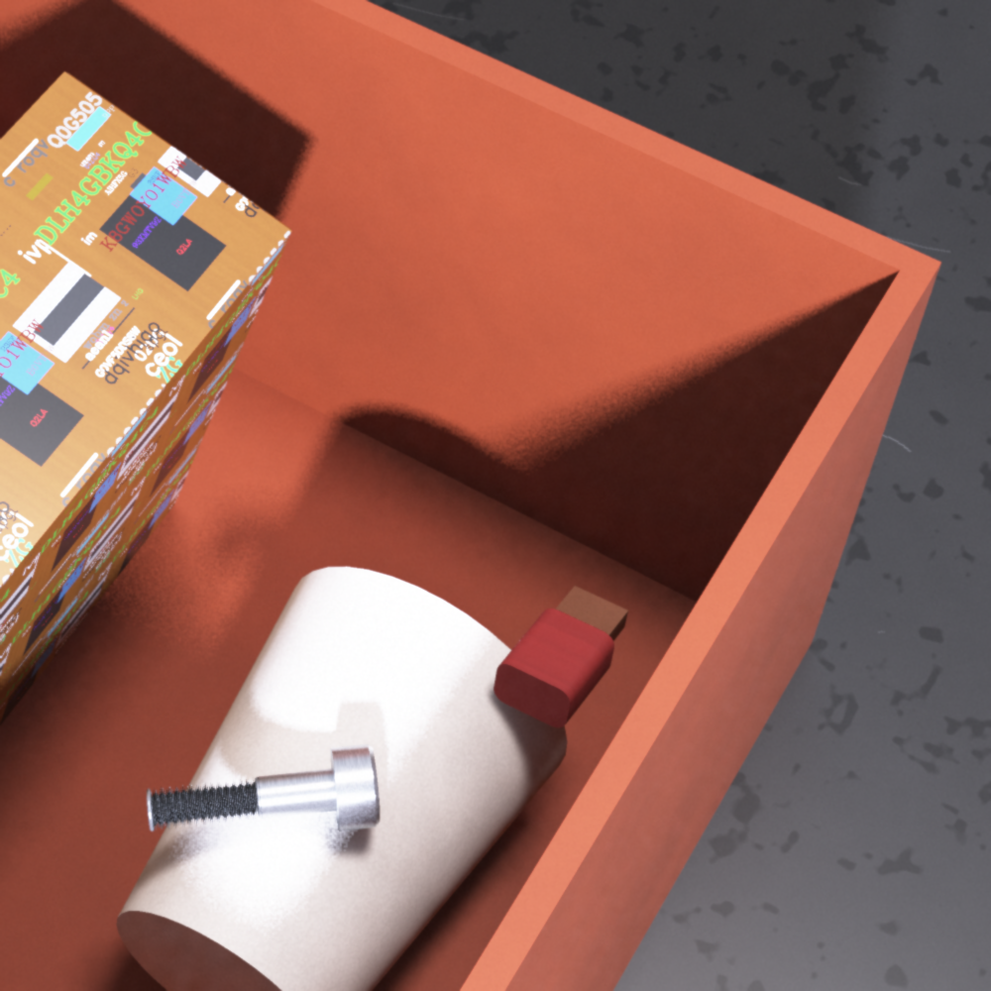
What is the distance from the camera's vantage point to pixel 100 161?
1.710 feet

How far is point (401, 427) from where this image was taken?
0.667 metres

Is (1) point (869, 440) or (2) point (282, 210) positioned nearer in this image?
(1) point (869, 440)

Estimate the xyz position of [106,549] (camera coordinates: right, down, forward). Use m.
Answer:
(-0.099, 0.014, 0.589)

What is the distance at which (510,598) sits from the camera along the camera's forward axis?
653 mm

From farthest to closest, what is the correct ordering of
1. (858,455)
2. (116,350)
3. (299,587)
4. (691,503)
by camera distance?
(691,503)
(299,587)
(858,455)
(116,350)

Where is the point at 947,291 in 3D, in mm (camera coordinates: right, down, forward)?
(142, -64, 726)

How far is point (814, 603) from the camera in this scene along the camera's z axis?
60.6 centimetres

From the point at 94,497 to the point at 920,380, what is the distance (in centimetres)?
29.4

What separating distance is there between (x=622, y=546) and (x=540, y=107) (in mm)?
162

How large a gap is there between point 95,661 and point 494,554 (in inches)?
4.56

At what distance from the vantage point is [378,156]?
22.71 inches

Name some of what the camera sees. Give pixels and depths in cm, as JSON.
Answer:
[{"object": "bolt", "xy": [283, 795], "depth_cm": 51.9}, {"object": "cup", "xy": [308, 870], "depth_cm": 52.8}]

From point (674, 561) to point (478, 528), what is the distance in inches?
2.32

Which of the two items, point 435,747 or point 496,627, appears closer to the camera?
point 435,747

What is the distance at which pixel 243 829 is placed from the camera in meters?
0.532

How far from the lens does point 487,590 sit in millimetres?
654

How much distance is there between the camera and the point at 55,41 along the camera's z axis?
61.2 cm
